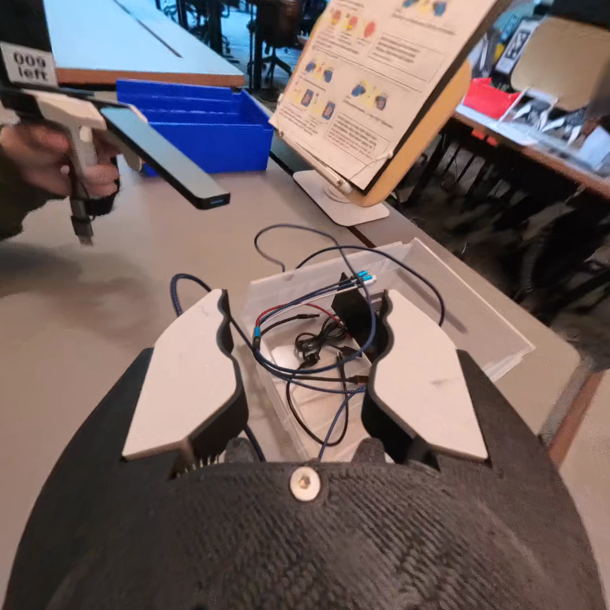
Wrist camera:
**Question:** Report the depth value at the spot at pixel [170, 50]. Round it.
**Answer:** 0.91 m

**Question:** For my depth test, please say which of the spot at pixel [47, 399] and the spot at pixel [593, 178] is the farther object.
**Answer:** The spot at pixel [593, 178]

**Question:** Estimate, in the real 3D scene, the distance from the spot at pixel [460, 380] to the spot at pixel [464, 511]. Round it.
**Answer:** 0.04 m

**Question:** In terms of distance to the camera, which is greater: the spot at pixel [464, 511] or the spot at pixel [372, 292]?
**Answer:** The spot at pixel [372, 292]

